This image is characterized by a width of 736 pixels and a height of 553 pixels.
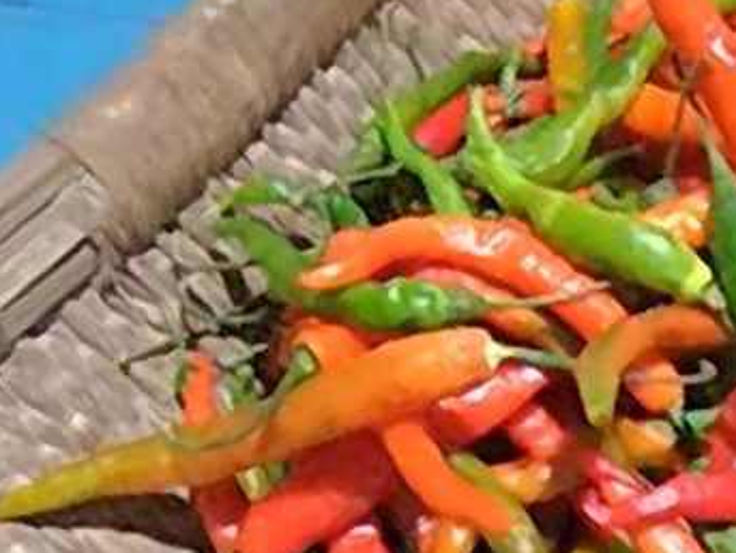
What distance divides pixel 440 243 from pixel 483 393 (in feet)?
0.134

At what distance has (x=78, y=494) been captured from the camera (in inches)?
13.85

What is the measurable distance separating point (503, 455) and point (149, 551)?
0.329 ft

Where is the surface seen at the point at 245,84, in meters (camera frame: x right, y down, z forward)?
(-0.036, -0.056, 0.389)

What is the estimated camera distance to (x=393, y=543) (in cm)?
34.1

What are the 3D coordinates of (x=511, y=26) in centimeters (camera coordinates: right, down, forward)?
(5.1, -8.8, 47.1)

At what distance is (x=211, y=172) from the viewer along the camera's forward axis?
0.388 m

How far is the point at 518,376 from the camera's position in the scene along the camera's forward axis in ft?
1.133

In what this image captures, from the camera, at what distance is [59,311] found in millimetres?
365

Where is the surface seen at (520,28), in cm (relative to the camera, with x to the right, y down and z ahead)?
(5.4, -8.8, 47.4)

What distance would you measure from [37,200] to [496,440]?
0.135 metres

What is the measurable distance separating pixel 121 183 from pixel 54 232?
0.076ft

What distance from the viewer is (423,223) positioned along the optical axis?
0.330 meters

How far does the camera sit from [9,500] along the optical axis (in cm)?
35.0

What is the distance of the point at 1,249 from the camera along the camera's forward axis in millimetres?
345

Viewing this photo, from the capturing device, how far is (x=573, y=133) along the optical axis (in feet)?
1.279

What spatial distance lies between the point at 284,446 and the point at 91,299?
8.5 cm
